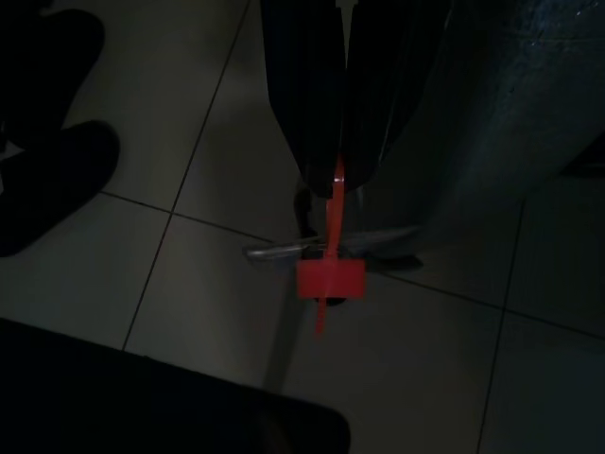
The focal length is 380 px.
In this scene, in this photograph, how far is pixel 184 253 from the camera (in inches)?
25.80

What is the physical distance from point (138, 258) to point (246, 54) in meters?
0.433

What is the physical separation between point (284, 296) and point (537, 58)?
580 mm

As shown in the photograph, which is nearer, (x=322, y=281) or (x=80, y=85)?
(x=322, y=281)

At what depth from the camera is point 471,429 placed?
643 mm

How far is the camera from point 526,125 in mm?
123

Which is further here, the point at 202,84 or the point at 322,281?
the point at 202,84

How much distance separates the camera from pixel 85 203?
2.176ft

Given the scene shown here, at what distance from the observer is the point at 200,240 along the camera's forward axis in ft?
2.165

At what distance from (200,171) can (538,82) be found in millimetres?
629

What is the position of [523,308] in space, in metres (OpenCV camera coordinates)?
(0.398, 0.133, 0.673)

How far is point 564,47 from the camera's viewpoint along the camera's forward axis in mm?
98

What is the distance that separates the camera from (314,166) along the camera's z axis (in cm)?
8.8

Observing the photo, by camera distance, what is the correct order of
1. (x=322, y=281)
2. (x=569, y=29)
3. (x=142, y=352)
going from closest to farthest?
(x=569, y=29), (x=322, y=281), (x=142, y=352)

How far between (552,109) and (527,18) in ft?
0.118

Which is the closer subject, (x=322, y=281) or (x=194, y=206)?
(x=322, y=281)

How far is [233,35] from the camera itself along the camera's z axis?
28.48 inches

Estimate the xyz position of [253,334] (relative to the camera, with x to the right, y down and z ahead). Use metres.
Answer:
(-0.084, 0.170, 0.641)

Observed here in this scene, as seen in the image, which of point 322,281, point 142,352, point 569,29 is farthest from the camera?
point 142,352

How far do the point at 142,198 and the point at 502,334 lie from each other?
0.687m

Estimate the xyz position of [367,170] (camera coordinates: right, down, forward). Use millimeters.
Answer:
(15, -15, 89)

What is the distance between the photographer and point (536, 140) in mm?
130

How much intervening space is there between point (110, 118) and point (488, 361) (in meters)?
0.814
